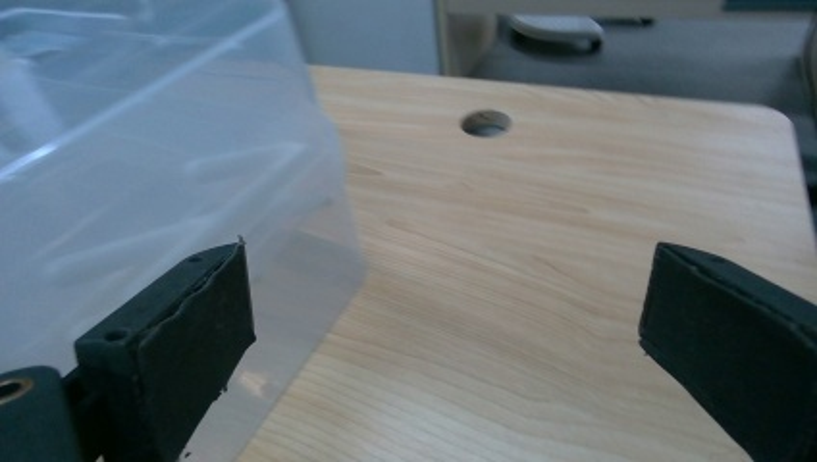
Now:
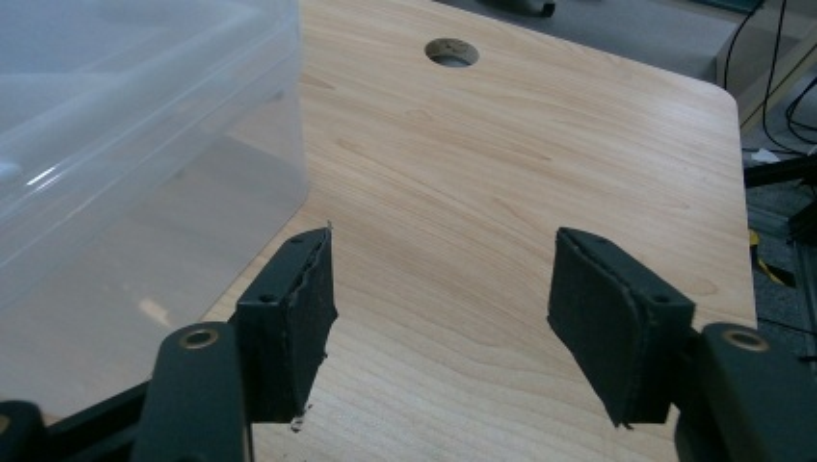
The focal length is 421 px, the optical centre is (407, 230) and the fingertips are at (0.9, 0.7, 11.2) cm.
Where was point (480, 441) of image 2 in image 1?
out of view
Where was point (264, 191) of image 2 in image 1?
[325, 278]
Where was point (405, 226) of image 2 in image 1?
[453, 293]
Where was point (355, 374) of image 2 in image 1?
[416, 435]
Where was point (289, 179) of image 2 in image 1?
[346, 264]
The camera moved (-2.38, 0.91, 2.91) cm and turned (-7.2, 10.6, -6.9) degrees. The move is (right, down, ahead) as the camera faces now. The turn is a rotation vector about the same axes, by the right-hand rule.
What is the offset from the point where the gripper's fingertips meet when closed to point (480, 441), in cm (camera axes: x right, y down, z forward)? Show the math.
In image 1: out of view, so can't triangulate
Depth ≈ 18.6 cm
Right of the camera = (x - centre x) · depth / focal length = (480 - 407) · 18.6 / 421 = 3.2 cm
Down from the camera = (y - centre y) · depth / focal length = (441 - 230) · 18.6 / 421 = 9.3 cm
From the fingertips = (right, down, depth) - fingertips = (3.2, 9.3, 18.6) - (0.9, 0.7, 11.2) = (2.3, 8.6, 7.4) cm
Between the fingers? no
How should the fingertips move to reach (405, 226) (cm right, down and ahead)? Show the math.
In image 1: (453, 293)
Lens distortion: small
Without the rotation = (453, 293) rotated by (7.2, -10.6, 6.9) degrees = (370, 240)
Shift in x = 370 - 405 = -35 px
Pixels from centre = 370 - 407 = -37 px
Depth = (focal length · move right - pixels from centre · move ahead) / shift = (421 · (-2.38) - (-37) · 2.91) / (-35) = (-1001.98 - (-107.67)) / (-35) = -894.31 / (-35) = 25.6 cm
Right of the camera = (x - centre x) · depth / focal length = (405 - 407) · 25.6 / 421 = -0.1 cm
Down from the camera = (y - centre y) · depth / focal length = (226 - 230) · 25.6 / 421 = -0.2 cm
From the fingertips = (right, down, depth) - fingertips = (-0.1, -0.2, 25.6) - (0.9, 0.7, 11.2) = (-1.0, -0.9, 14.4) cm
Between the fingers? no
